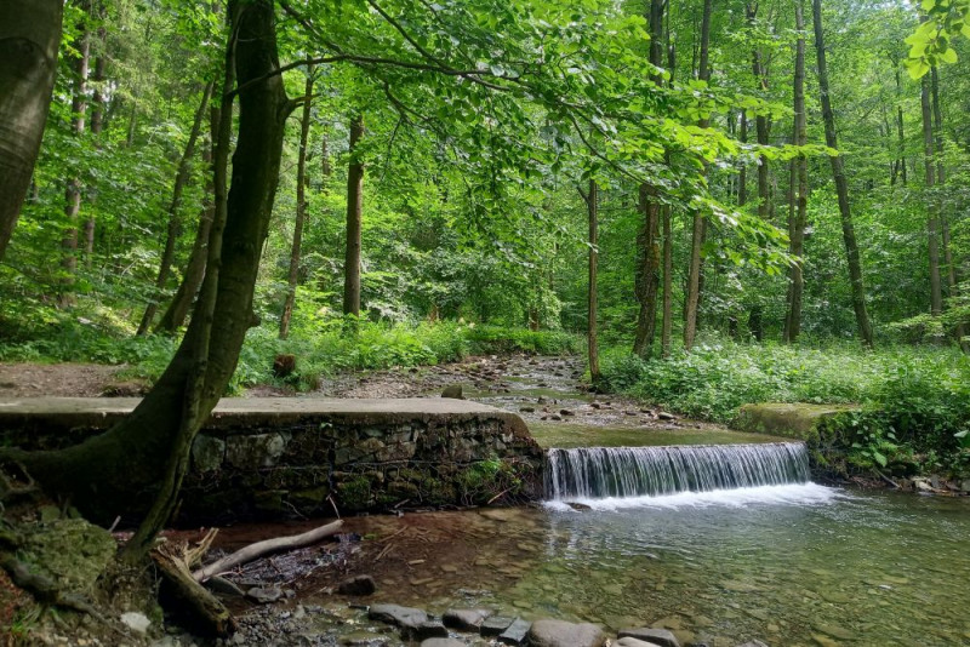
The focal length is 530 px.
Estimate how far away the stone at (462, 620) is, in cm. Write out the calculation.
Opposite edges: (441, 615), (489, 615)
True size ~ 31.5 cm
Apparent size = 489 - 441 = 48 px
Depth = focal length * true size / apparent size = 530 * 31.5 / 48 = 347.8 cm
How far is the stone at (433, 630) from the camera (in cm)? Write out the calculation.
Opposite edges: (415, 633), (446, 630)
True size ~ 20.0 cm
Apparent size = sqrt((446 - 415)**2 + (633 - 630)**2) = 31 px
Depth = focal length * true size / apparent size = 530 * 20.0 / 31 = 341.9 cm
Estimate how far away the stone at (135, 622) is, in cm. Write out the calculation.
Opposite edges: (120, 615), (150, 626)
True size ~ 16.3 cm
Apparent size = sqrt((150 - 120)**2 + (626 - 615)**2) = 32 px
Depth = focal length * true size / apparent size = 530 * 16.3 / 32 = 270.0 cm
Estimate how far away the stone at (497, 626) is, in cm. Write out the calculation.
Opposite edges: (481, 624), (510, 624)
True size ~ 19.0 cm
Apparent size = 510 - 481 = 29 px
Depth = focal length * true size / apparent size = 530 * 19.0 / 29 = 347.2 cm
